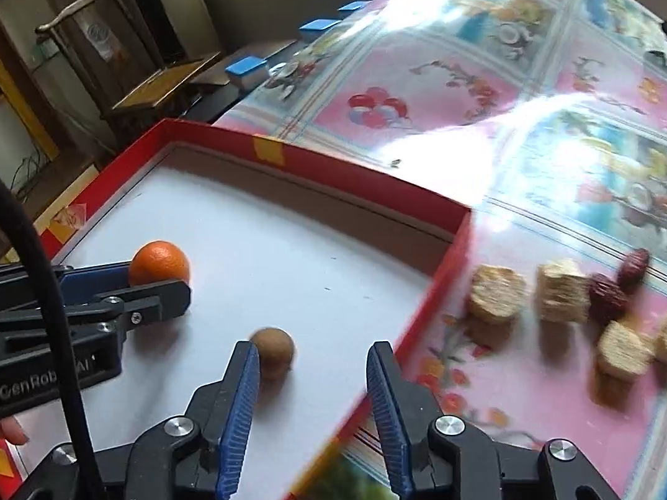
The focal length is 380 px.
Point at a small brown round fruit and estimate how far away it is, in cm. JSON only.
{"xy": [273, 344], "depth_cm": 15.7}
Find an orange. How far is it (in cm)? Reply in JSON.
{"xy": [156, 260], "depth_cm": 18.2}
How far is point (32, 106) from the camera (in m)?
1.399
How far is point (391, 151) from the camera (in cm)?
25.3
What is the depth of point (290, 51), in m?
0.405
